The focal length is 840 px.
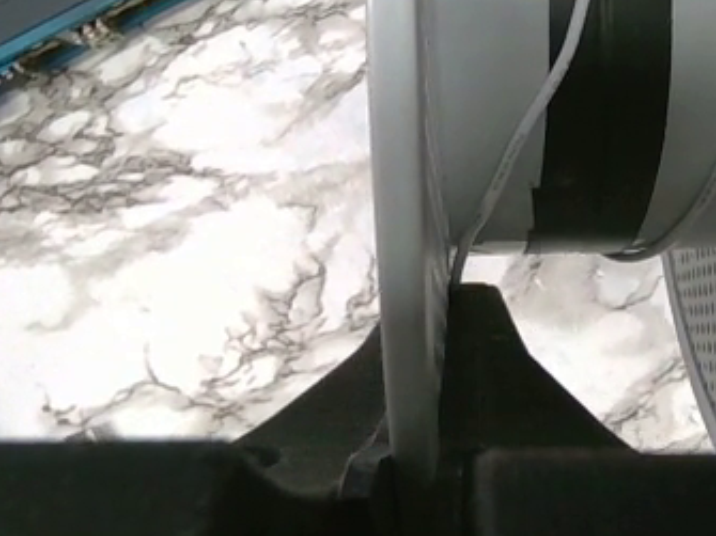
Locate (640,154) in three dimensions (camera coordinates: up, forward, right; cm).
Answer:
(1.7, 11.8, 4.1)

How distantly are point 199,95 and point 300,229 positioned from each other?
78 millimetres

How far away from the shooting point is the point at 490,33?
11.2cm

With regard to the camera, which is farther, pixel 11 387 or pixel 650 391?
pixel 11 387

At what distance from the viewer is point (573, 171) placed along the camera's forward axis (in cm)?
12.1

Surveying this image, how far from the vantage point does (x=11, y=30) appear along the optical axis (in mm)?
367

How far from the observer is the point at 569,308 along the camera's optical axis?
38.0 centimetres

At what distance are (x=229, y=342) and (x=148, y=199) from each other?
77 mm

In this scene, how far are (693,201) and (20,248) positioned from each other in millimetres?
364

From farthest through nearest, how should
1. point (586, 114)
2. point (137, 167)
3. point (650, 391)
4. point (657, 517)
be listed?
1. point (137, 167)
2. point (650, 391)
3. point (586, 114)
4. point (657, 517)

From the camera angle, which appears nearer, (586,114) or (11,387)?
(586,114)

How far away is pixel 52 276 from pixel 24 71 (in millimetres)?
96

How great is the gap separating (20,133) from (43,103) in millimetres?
18

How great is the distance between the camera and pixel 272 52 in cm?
39.3

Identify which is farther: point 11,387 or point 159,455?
point 11,387

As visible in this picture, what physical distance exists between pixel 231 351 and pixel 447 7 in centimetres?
31.3

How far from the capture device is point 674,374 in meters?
0.374

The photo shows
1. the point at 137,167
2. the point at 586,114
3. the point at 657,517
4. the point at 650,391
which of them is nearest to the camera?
the point at 657,517

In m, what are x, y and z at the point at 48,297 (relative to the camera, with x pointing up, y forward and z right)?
(-0.013, 0.421, -0.143)

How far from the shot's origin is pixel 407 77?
64 mm

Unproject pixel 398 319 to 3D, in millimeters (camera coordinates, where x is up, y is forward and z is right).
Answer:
(-4, 71, 4)

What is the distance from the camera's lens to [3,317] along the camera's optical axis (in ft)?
1.396

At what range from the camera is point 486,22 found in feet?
0.368
